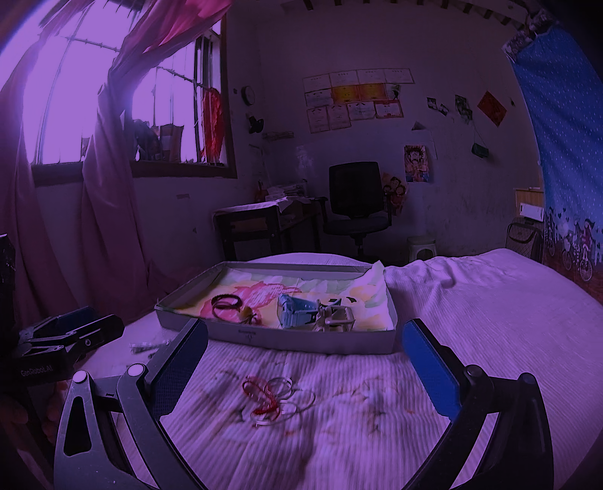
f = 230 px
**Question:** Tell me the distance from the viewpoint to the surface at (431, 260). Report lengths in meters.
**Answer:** ~0.59 m.

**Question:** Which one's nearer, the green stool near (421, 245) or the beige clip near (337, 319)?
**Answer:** The beige clip.

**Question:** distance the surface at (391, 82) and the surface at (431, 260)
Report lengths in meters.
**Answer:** ~2.13 m.

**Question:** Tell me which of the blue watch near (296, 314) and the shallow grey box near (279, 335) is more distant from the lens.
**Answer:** The blue watch.

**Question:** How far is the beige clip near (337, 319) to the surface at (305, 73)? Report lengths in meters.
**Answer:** ~2.57 m.

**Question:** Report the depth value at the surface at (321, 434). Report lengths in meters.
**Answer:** ~0.14 m.

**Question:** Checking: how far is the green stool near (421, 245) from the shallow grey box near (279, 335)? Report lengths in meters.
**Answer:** ~1.72 m.

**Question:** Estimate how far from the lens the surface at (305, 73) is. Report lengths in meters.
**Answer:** ~1.90 m.

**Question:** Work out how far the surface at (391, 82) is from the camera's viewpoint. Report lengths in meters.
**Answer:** ~1.72 m.

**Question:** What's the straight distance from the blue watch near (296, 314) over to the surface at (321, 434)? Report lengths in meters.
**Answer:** ~0.17 m.

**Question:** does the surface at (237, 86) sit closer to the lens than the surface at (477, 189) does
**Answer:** Yes.

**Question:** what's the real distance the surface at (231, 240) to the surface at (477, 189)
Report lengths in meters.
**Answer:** ~2.28 m.

